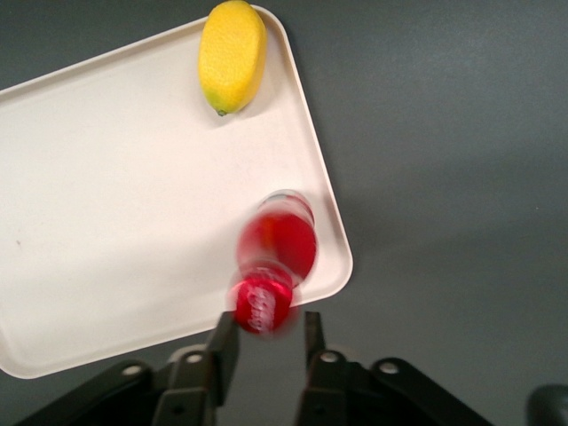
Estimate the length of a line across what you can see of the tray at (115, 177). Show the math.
Actual size ≈ 26.5 cm
Edges: (105, 54), (183, 337)
Size in the image = √((183 − 105)² + (337 − 54)²) = 294 px
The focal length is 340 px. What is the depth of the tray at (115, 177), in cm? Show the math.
Distance from the camera = focal length × actual size / size in the image = 340 × 26.5 / 294 = 30.6 cm
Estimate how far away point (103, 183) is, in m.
0.309
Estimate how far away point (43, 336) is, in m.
0.338
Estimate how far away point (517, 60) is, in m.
0.287
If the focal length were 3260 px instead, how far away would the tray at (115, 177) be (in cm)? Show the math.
Distance from the camera = focal length × actual size / size in the image = 3260 × 26.5 / 294 = 293.8 cm
